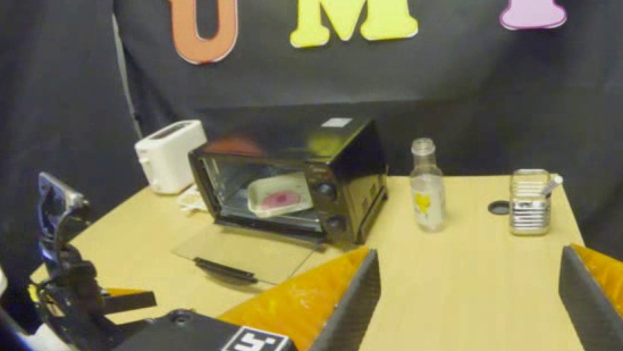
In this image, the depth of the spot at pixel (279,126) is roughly 82.6 centimeters.
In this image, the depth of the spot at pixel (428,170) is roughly 60.4 centimeters.
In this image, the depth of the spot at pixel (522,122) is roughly 76.5 centimeters.
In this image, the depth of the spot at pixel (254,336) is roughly 9.0 centimeters.
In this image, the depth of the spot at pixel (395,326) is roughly 46.1 centimeters.
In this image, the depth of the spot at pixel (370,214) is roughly 69.8 centimeters.
